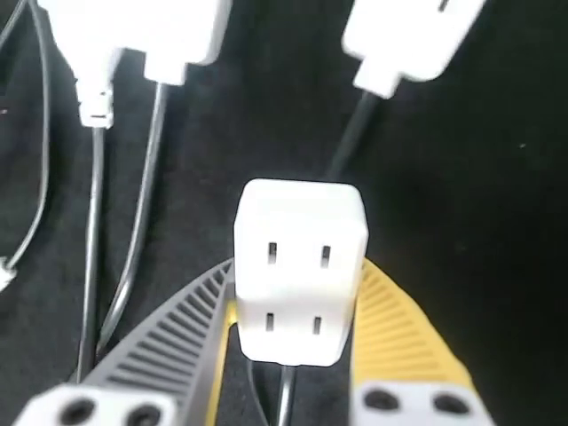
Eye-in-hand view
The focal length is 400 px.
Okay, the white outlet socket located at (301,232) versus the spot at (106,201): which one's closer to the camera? the white outlet socket located at (301,232)
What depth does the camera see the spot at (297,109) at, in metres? about 0.14m
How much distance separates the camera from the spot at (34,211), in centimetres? about 15cm
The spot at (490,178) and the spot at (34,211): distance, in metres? about 0.17m
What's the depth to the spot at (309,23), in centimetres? about 13cm
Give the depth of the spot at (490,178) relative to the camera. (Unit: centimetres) about 14cm
